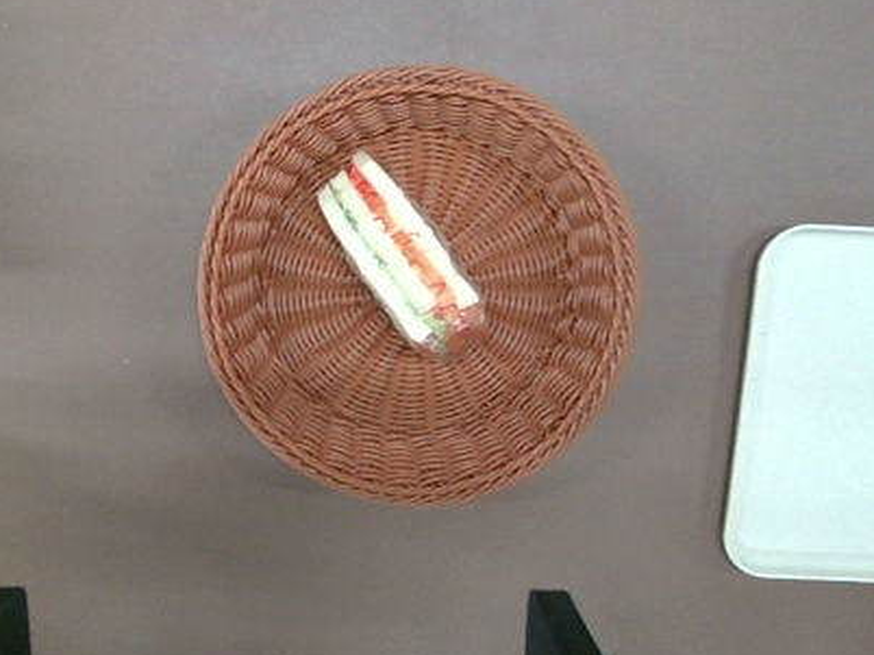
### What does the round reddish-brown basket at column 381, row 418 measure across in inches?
11.5 inches

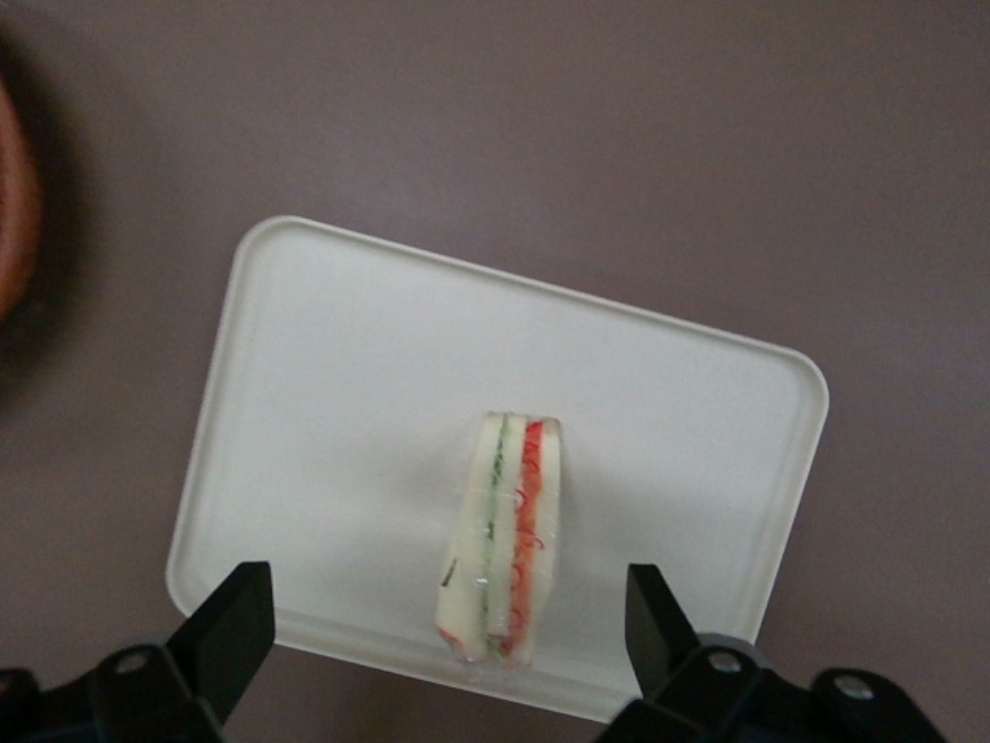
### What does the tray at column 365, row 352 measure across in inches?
10.6 inches

